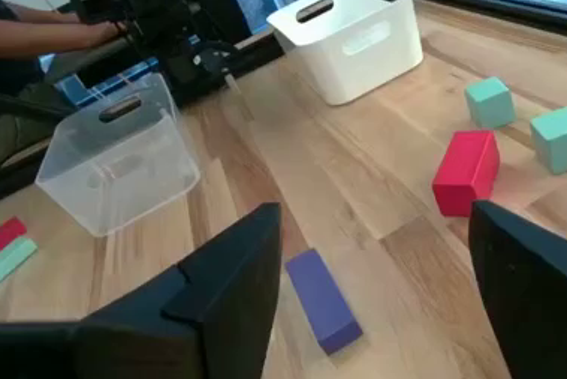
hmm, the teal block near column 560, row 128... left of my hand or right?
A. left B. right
B
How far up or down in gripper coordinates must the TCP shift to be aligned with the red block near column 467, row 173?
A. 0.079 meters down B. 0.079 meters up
A
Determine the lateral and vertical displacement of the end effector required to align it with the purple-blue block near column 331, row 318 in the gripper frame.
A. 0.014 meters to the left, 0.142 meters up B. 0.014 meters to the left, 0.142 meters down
B
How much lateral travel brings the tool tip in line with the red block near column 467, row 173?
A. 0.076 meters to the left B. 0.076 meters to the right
B
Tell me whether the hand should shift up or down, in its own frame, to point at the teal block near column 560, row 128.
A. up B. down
B
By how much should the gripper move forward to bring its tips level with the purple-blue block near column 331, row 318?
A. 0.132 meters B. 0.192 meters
A
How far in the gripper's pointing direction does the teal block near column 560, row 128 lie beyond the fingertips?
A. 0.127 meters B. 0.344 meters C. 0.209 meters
C
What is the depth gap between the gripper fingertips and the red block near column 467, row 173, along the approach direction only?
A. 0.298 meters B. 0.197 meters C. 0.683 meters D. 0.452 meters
B
